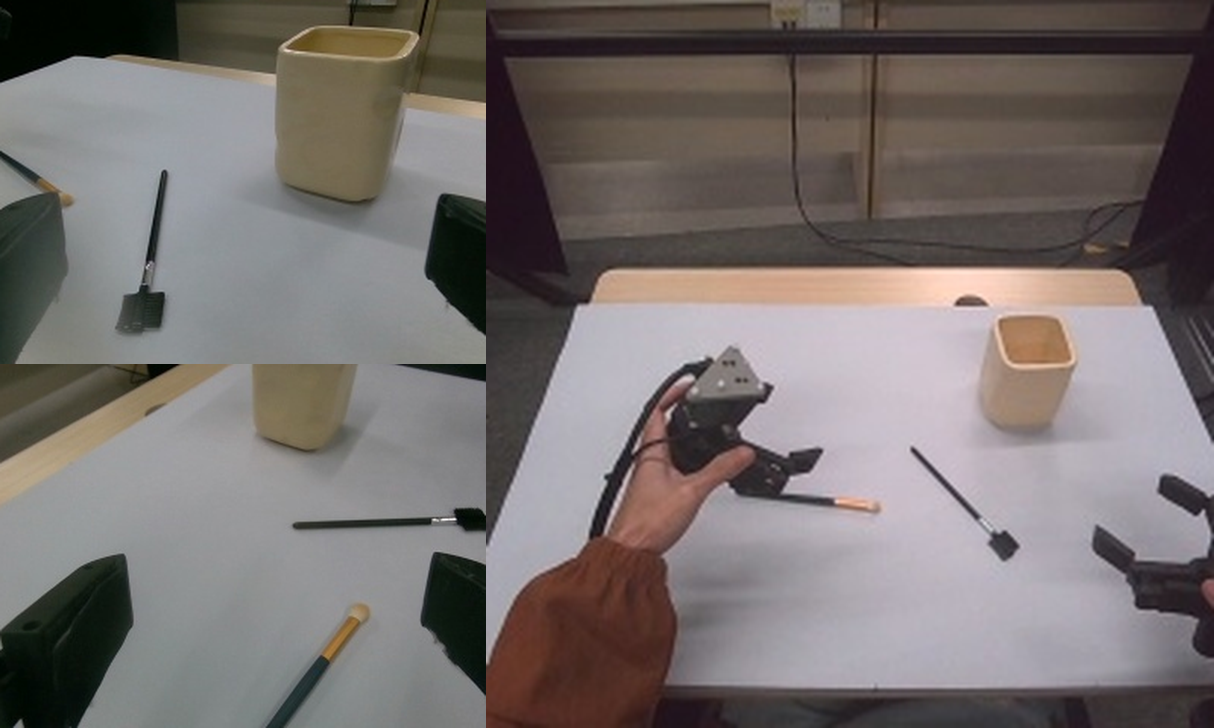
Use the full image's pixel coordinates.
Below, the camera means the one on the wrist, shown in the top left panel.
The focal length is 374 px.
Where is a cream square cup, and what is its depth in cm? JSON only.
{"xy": [342, 111], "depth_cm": 24.0}
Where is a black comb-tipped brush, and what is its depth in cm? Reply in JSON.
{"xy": [148, 255], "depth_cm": 25.0}
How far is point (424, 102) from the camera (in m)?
0.47
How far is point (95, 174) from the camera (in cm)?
34.8
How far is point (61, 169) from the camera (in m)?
0.36
